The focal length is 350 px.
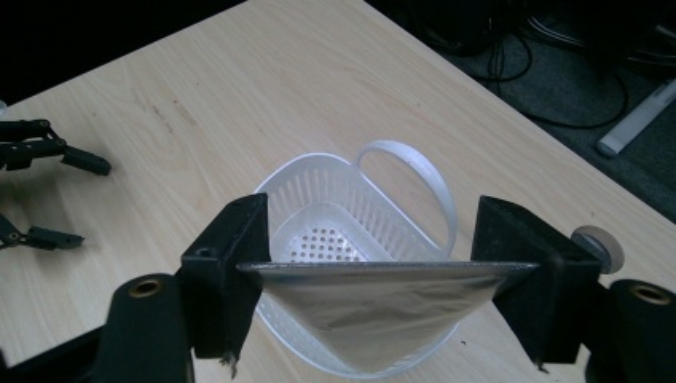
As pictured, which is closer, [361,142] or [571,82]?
[361,142]

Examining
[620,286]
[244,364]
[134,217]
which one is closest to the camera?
[620,286]

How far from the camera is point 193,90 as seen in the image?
0.437m

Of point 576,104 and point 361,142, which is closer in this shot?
point 361,142

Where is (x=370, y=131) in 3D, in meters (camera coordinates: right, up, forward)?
(0.039, 0.070, 0.408)

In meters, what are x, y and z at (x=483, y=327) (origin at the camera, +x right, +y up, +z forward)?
(0.128, -0.119, 0.301)

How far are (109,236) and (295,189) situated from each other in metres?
0.205

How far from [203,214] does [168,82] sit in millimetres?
205

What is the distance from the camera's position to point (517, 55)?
1429 mm

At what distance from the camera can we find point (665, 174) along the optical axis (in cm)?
115.1

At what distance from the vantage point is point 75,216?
354 millimetres

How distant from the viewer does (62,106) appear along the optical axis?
42.5cm

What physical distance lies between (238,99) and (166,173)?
125 mm

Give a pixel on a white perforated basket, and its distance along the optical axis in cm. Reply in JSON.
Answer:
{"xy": [318, 163], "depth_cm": 27.3}

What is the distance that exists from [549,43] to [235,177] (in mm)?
1607

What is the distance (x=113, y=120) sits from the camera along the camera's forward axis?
41.4 centimetres

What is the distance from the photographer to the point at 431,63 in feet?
1.521

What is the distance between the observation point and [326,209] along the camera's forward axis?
333mm

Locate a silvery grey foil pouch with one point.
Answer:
(375, 311)
